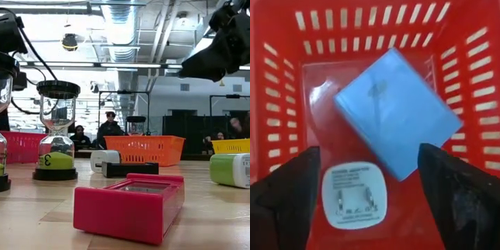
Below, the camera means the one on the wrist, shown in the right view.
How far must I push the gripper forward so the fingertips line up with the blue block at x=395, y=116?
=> About 1.9cm.
